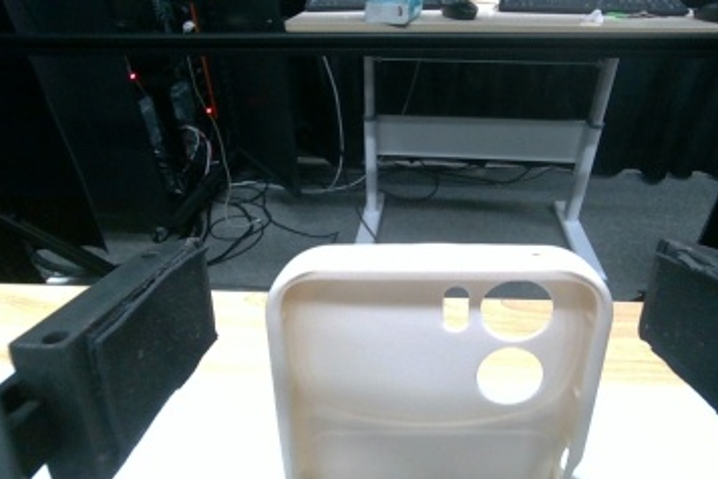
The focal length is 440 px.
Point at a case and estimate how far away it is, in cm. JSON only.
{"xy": [427, 397], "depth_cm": 12.1}
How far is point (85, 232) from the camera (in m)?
1.34
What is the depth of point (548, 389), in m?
0.12
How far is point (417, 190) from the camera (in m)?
1.91
